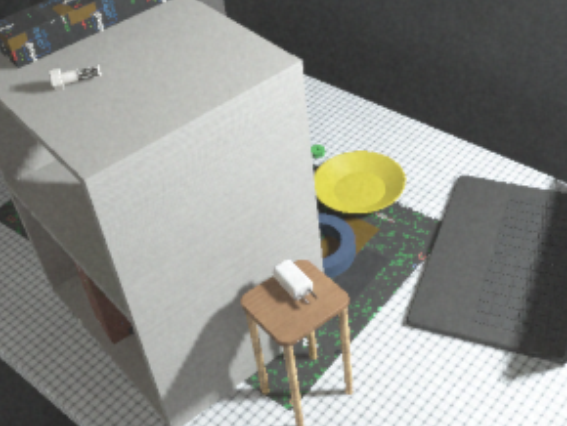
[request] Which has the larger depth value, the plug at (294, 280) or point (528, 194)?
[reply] point (528, 194)
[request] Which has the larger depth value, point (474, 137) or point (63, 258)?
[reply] point (474, 137)
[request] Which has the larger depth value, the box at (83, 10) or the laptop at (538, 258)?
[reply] laptop
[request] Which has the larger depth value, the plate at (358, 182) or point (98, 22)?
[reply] plate at (358, 182)
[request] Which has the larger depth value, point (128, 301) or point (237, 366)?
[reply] point (237, 366)
